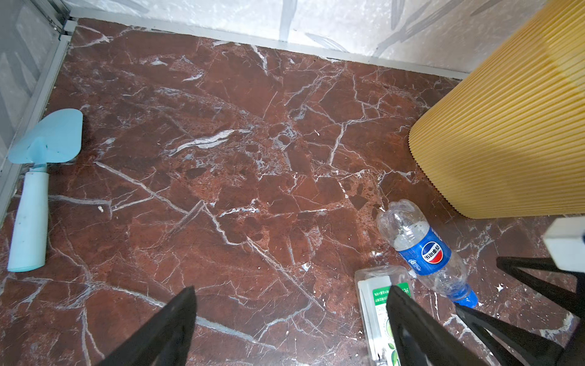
Prompt: If this shot were printed on clear film and looked at from the back, would the pale blue trowel at [51, 142] appear on the right or left of the marble at [238, 166]?
A) left B) right
Response: B

Prompt: Suppose the picture is rotated 270 degrees counterclockwise. Is the pale blue trowel at [51, 142] then in the top or bottom half?
A) bottom B) top
Response: B

